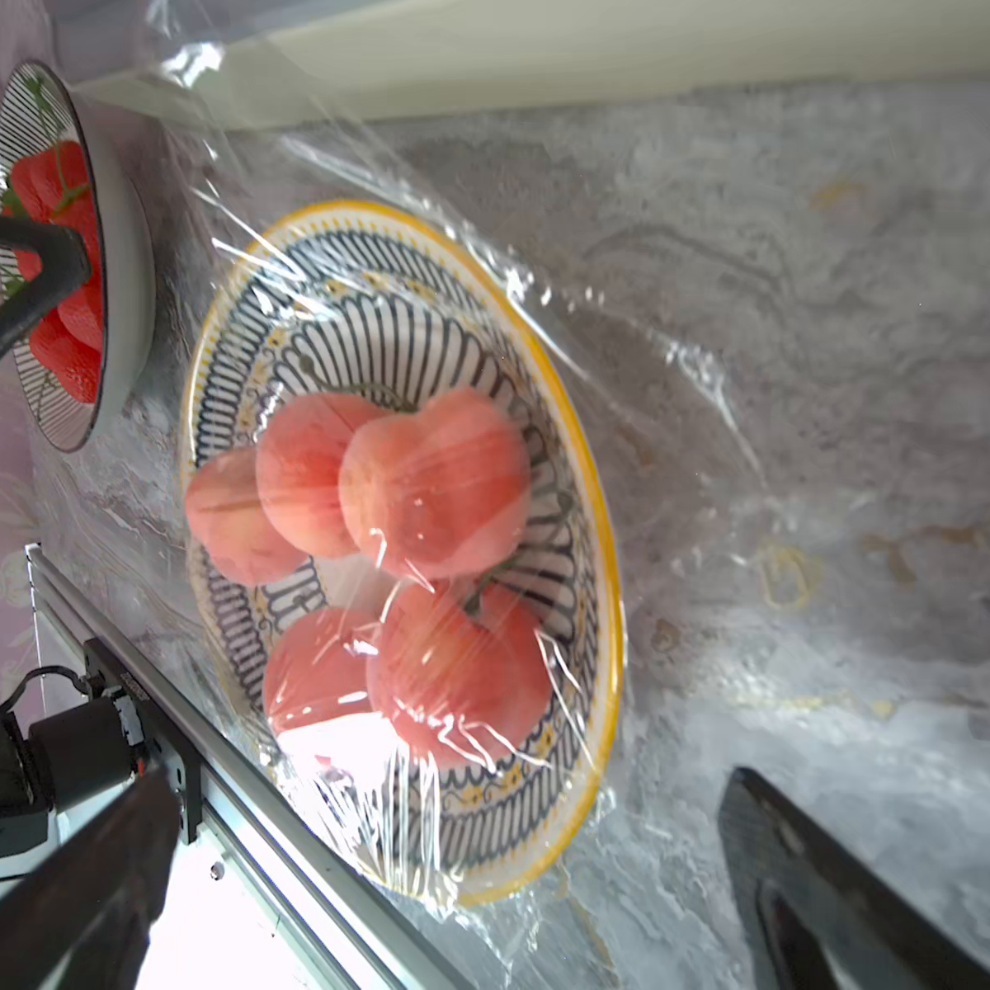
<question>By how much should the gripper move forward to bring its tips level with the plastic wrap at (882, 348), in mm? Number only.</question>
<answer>49</answer>
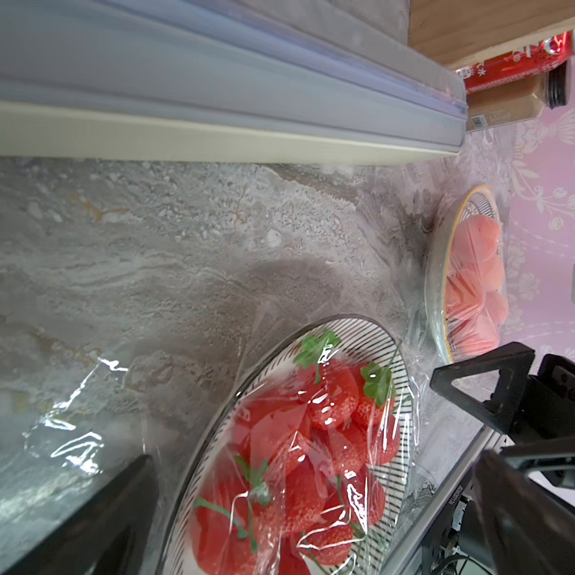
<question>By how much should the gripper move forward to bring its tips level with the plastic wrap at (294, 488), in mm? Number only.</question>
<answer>42</answer>
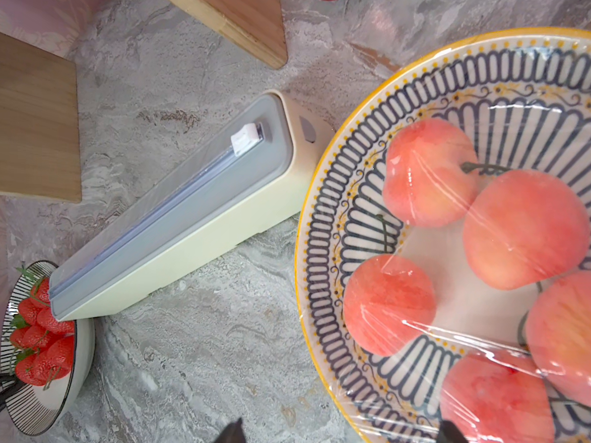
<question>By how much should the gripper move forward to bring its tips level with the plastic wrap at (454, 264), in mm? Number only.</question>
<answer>110</answer>
